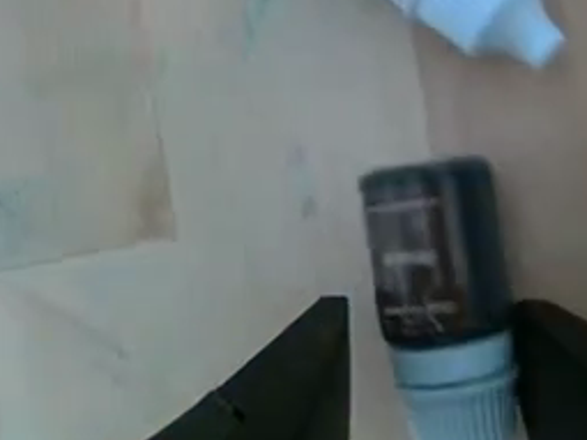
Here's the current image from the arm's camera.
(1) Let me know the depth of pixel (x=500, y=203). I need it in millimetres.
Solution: 101
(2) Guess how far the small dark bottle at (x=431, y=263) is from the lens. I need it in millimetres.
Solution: 93
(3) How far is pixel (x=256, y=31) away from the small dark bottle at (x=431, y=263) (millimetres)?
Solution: 45
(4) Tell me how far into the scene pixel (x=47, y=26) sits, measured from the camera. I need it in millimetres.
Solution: 127
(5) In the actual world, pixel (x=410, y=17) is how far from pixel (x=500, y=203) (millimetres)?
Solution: 29
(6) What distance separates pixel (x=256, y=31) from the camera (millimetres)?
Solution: 113
